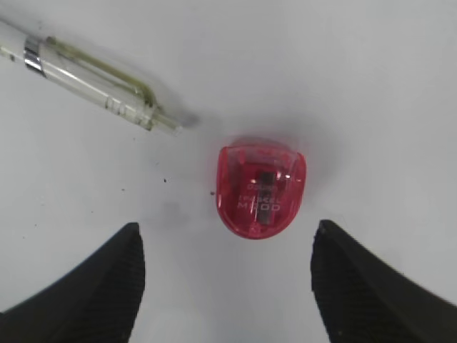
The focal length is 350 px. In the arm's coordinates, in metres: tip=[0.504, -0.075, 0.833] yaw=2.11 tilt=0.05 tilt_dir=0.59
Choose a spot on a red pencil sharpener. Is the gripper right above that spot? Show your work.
Red pencil sharpener: pixel (261, 186)
Where the gripper would land: (225, 192)
Offset right in the image ~ 0.015 m
Offset up in the image ~ 0.002 m
Image right, in the arm's axes = (cos(yaw), sin(yaw)) = (cos(2.11), sin(2.11)) = (-0.513, 0.858)
Image up, in the arm's axes = (-sin(yaw), cos(yaw)) = (-0.858, -0.513)
Move = offset right * image right + offset up * image up = 0.015 * (-0.513, 0.858) + 0.002 * (-0.858, -0.513) = (-0.009, 0.012) m
Target = tip + move = (0.504, -0.075) + (-0.009, 0.012) = (0.495, -0.063) m
Length of the move = sqrt((-0.009)**2 + 0.012**2) = 0.015 m
Lined up (within 0.02 m)? 0.015 < 0.02, so yes
